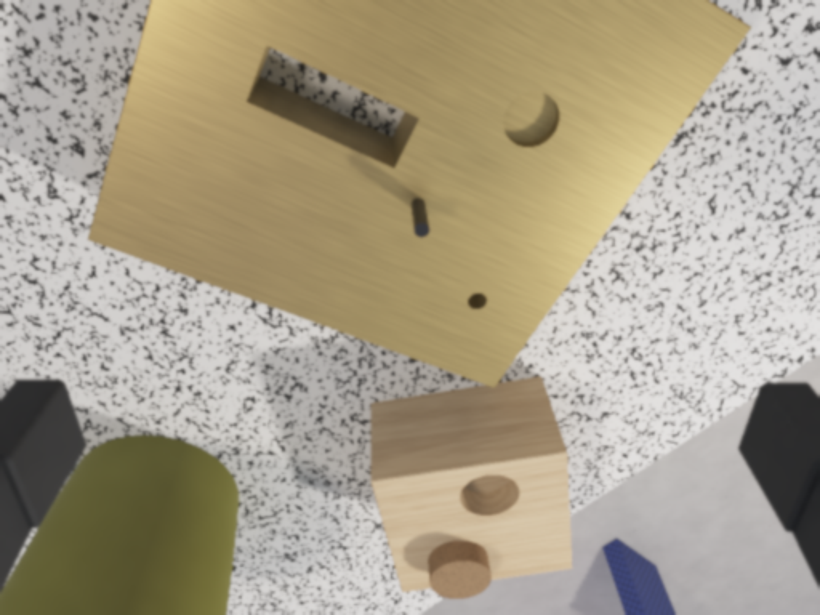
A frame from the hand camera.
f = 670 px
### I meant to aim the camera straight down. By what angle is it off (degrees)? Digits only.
33

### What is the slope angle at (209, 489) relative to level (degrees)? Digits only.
85

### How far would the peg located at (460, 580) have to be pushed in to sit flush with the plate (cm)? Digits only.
1.1

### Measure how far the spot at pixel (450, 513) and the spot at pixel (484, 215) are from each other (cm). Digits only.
13.4

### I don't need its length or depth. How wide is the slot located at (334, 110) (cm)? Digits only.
1.9

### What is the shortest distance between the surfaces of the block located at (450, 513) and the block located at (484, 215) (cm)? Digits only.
2.4

